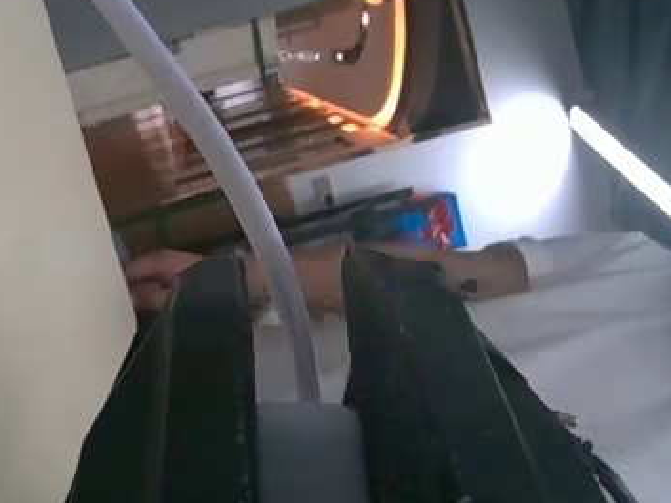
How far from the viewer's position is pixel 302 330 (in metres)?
0.104

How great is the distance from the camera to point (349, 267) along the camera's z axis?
0.091m

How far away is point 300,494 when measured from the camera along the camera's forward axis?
7.7 centimetres

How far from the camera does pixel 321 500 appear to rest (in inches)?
3.04

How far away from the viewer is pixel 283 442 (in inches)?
3.16

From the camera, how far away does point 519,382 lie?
7.1cm

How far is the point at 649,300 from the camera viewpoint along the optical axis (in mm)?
868

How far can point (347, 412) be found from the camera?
0.085 m

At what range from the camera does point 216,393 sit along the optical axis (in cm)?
6.6
